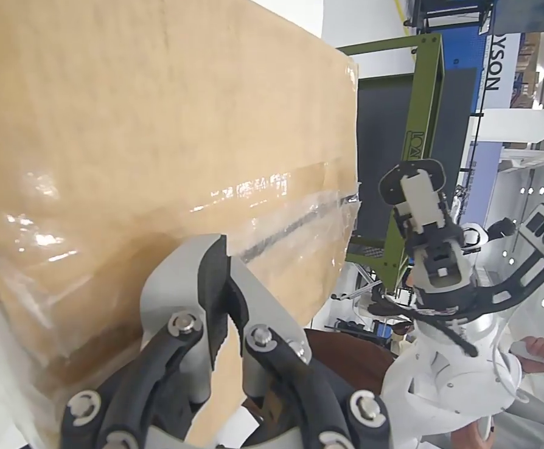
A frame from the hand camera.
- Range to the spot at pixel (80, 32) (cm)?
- 7.8 centimetres
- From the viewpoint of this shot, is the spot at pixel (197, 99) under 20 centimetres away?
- yes
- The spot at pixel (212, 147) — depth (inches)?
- 5.1 inches
